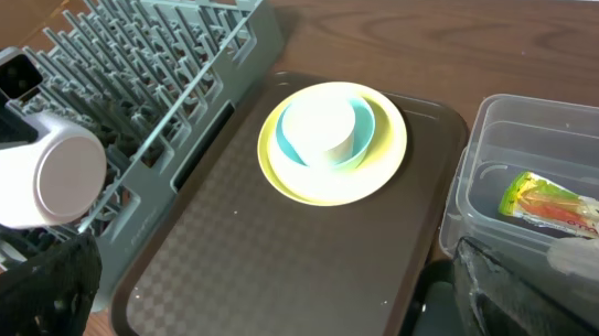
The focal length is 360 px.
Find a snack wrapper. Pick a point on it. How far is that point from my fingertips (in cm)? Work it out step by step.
Where the fingertips would meet: pixel (270, 267), depth: about 9.5 cm
Snack wrapper: pixel (537, 202), depth: about 33.5 cm
Ahead = object depth - fingertip depth = 33.5 - 9.5 = 24.0 cm
Right of the fingertips: about 25.2 cm
Down from the fingertips: about 2.8 cm
Straight-line distance = sqrt(ahead^2 + right^2 + down^2) = sqrt(24.0^2 + 25.2^2 + 2.8^2) = 34.9 cm
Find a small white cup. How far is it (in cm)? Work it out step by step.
Location: (43, 176)
Edge pixels: (16, 147), (80, 215)
Size in pixels = sqrt((80 - 16)^2 + (215 - 147)^2) = 93 px
True size: about 8.7 cm
Depth = focal length * true size / size in pixels = 360 * 8.7 / 93 = 33.7 cm
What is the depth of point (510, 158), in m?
0.383
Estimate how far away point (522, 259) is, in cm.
31.9
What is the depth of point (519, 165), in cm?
37.9
